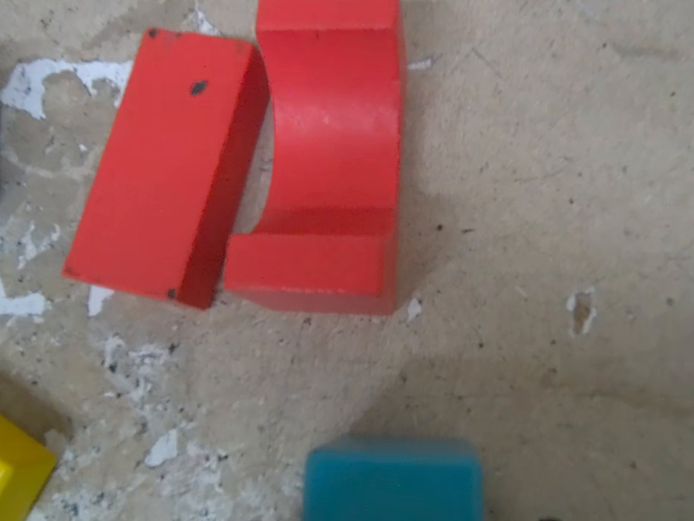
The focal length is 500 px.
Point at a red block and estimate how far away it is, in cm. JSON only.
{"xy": [164, 200], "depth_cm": 11.3}
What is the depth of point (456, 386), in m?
0.11
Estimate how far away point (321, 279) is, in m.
0.09
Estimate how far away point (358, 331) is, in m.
0.12
